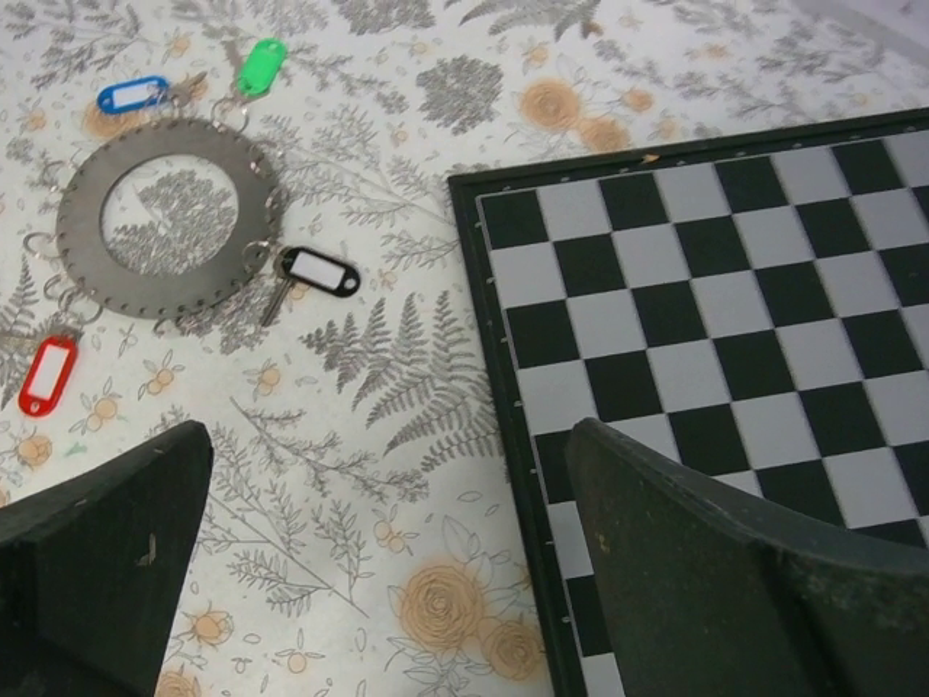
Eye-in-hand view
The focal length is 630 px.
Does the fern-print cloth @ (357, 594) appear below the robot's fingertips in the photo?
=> yes
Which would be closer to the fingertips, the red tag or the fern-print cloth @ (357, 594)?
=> the fern-print cloth
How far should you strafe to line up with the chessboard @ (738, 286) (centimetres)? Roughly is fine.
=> right 19 centimetres
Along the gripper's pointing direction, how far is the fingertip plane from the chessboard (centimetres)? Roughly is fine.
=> 17 centimetres
